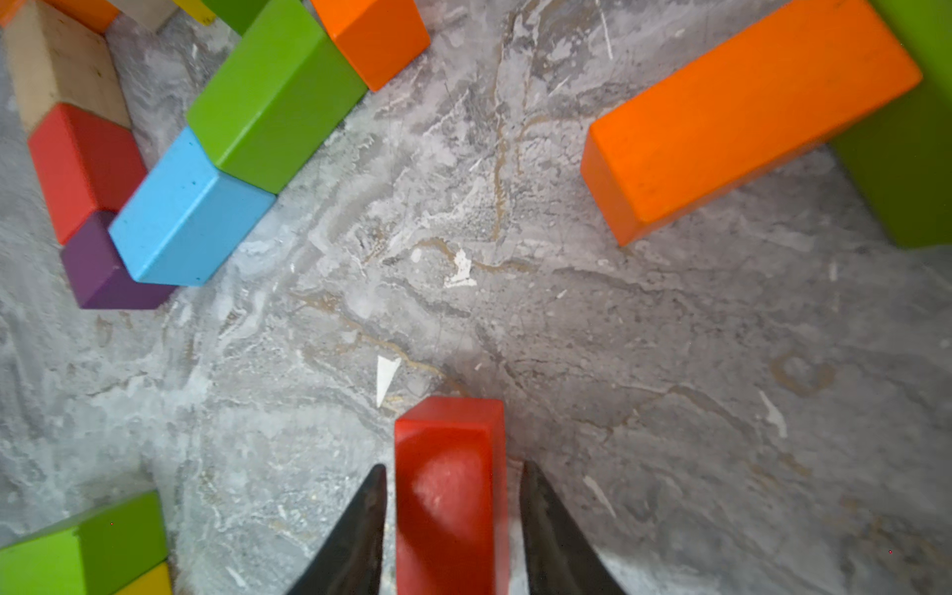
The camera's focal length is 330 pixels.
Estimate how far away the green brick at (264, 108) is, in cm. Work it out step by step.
Actual size ≈ 5.9 cm
Edges: (215, 165), (327, 36)
Size in the image = √((327 - 215)² + (165 - 36)²) = 171 px
Distance from the camera = focal length × actual size / size in the image = 330 × 5.9 / 171 = 11.4 cm
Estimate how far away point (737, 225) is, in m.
0.10
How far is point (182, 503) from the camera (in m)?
0.16
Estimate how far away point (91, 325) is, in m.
0.18
